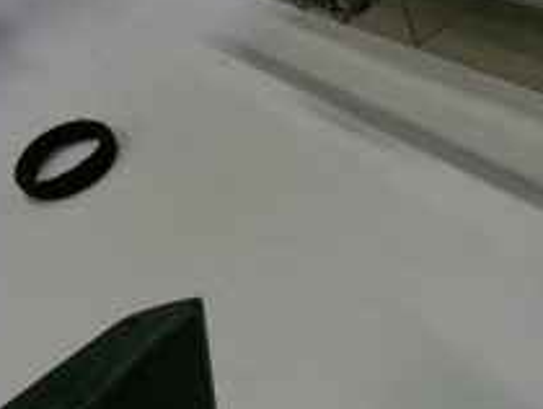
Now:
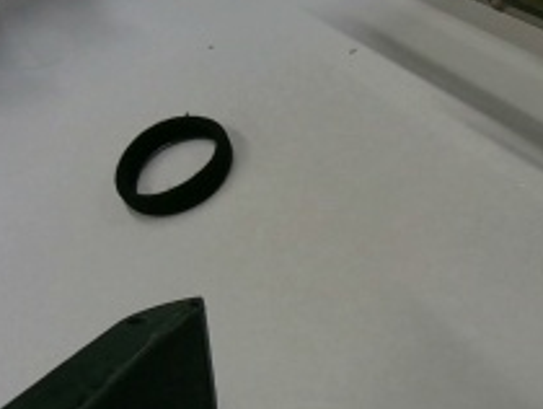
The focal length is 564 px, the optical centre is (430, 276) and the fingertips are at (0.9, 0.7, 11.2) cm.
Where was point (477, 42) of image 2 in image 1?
[322, 47]
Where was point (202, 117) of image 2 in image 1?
[91, 121]
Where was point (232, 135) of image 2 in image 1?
[117, 133]
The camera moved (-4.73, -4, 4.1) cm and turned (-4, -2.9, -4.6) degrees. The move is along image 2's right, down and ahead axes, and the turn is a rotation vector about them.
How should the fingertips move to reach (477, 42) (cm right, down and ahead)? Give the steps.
Same point in image 1: (322, 47)
Lens distortion: small
Without the rotation = (322, 47) rotated by (4, 2.9, 4.6) degrees = (369, -5)
Shift in x = 369 - 477 = -108 px
Pixels from centre = 369 - 430 = -61 px
Depth = (focal length · move right - pixels from centre · move ahead) / shift = (564 · (-4.73) - (-61) · 4.1) / (-108) = (-2667.72 - (-250.1)) / (-108) = -2417.62 / (-108) = 22.4 cm
Right of the camera = (x - centre x) · depth / focal length = (477 - 430) · 22.4 / 564 = 1.9 cm
Down from the camera = (y - centre y) · depth / focal length = (42 - 276) · 22.4 / 564 = -9.3 cm
Offset = (right, down, depth) - fingertips = (1.9, -9.3, 22.4) - (0.9, 0.7, 11.2) = (1.0, -10.0, 11.2) cm
Would closing now pinch that exact spot? no
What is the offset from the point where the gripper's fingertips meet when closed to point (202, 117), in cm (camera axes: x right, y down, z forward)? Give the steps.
Same point in image 1: (91, 121)
Lens distortion: small
Without the rotation = (91, 121) rotated by (4, 2.9, 4.6) degrees = (136, 57)
Shift in x = 136 - 202 = -66 px
Pixels from centre = 136 - 430 = -294 px
Depth = (focal length · move right - pixels from centre · move ahead) / shift = (564 · (-4.73) - (-294) · 4.1) / (-66) = (-2667.72 - (-1205.4)) / (-66) = -1462.32 / (-66) = 22.2 cm
Right of the camera = (x - centre x) · depth / focal length = (202 - 430) · 22.2 / 564 = -9.0 cm
Down from the camera = (y - centre y) · depth / focal length = (117 - 276) · 22.2 / 564 = -6.3 cm
Offset = (right, down, depth) - fingertips = (-9.0, -6.3, 22.2) - (0.9, 0.7, 11.2) = (-9.9, -7.0, 11.0) cm
Would closing now pinch that exact spot? no
